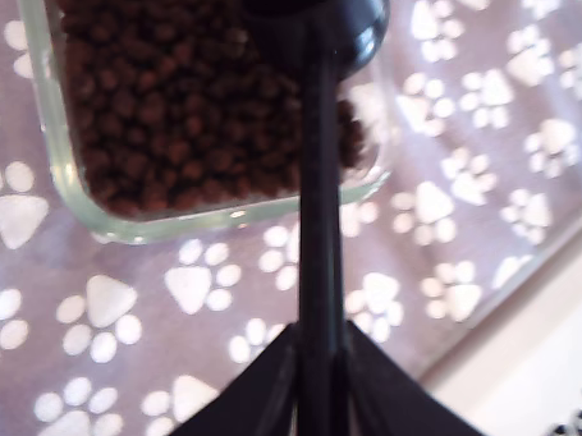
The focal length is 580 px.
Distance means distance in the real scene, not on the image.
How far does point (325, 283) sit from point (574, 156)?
26.9 cm

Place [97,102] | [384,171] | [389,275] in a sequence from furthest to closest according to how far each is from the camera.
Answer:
[389,275] → [384,171] → [97,102]

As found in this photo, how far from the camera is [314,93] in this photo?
14.9 centimetres

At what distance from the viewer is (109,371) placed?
23.2 centimetres

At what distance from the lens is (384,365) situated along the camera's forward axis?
106 mm

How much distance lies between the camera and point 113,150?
0.19 meters

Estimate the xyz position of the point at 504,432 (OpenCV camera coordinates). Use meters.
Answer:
(0.107, 0.107, 0.290)

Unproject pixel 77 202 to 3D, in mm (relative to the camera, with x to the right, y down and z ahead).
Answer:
(-63, -5, 173)

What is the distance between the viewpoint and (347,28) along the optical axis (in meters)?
0.16

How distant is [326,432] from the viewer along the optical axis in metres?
0.10

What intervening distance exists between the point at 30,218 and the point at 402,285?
170 mm

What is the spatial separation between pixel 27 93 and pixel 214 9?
80 millimetres

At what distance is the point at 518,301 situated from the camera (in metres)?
0.30

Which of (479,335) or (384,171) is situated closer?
(384,171)

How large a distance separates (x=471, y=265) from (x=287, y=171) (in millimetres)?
138

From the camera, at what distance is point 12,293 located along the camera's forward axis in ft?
0.73

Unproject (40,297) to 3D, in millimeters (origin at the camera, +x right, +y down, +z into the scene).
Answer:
(-96, 30, 225)

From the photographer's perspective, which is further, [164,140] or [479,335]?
[479,335]

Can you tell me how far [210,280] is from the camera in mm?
249

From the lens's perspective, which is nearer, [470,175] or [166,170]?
[166,170]

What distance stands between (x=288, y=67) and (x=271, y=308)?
12.4 centimetres

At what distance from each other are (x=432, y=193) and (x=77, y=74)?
6.99 inches

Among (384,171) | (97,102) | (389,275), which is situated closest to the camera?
(97,102)
